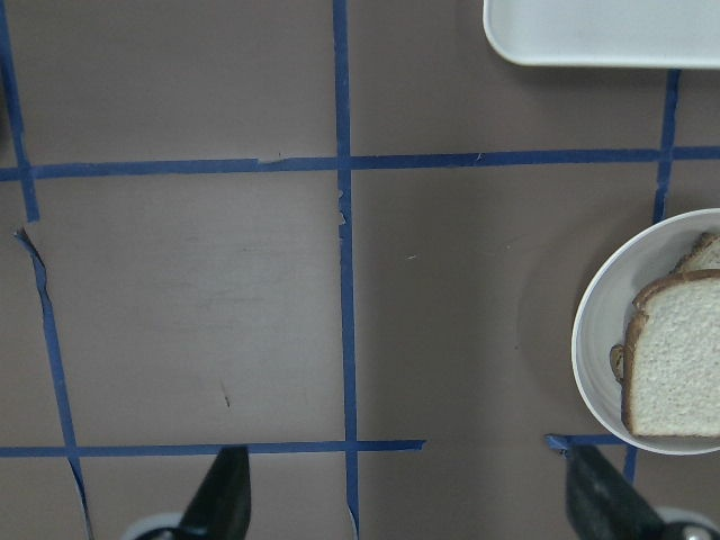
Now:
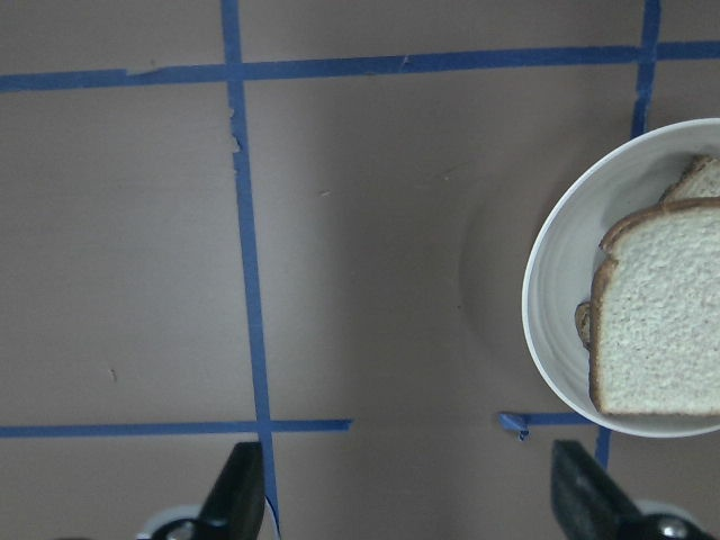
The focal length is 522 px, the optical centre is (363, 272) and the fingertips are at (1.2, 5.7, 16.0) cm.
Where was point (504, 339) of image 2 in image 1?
[552, 374]
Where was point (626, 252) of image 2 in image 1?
[655, 309]
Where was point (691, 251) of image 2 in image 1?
[705, 310]
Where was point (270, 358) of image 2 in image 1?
[359, 388]
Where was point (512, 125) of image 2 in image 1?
[561, 207]
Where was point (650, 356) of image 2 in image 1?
[673, 389]
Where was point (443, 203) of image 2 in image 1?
[506, 266]
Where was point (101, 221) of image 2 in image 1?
[228, 277]
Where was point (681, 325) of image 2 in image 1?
[697, 366]
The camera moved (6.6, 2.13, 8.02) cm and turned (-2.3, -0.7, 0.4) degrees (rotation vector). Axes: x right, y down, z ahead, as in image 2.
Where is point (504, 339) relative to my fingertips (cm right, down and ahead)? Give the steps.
Match in image 1: (552, 374)
Lens distortion: small
With the camera's turn undone = (552, 374) rotated by (2.3, 0.7, -0.4) degrees = (559, 351)
Shift in x = 559 - 504 = 55 px
Pixels from centre = 559 - 363 = 196 px
Depth = (focal length × move right - pixels from centre × move ahead) / shift = (522 × 6.6 - 196 × 8.02) / 55 = (3445.2 - 1571.92) / 55 = 1873.28 / 55 = 34.1 cm
Right of the camera = (x - centre x) × depth / focal length = (504 - 363) × 34.1 / 522 = 9.2 cm
Down from the camera = (y - centre y) × depth / focal length = (339 - 272) × 34.1 / 522 = 4.4 cm
Offset = (right, down, depth) - fingertips = (9.2, 4.4, 34.1) - (1.2, 5.7, 16.0) = (8.0, -1.3, 18.1) cm
Is that point where the fingertips would close? no
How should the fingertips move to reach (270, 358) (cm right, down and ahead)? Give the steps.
Match in image 1: (359, 388)
Lens distortion: small
With the camera's turn undone = (359, 388) rotated by (2.3, 0.7, -0.4) degrees = (366, 366)
Shift in x = 366 - 270 = 96 px
Pixels from centre = 366 - 363 = 3 px
Depth = (focal length × move right - pixels from centre × move ahead) / shift = (522 × 6.6 - 3 × 8.02) / 96 = (3445.2 - 24.06) / 96 = 3421.14 / 96 = 35.6 cm
Right of the camera = (x - centre x) × depth / focal length = (270 - 363) × 35.6 / 522 = -6.3 cm
Down from the camera = (y - centre y) × depth / focal length = (358 - 272) × 35.6 / 522 = 5.9 cm
Offset = (right, down, depth) - fingertips = (-6.3, 5.9, 35.6) - (1.2, 5.7, 16.0) = (-7.5, 0.2, 19.6) cm
Is that point where the fingertips would close? no
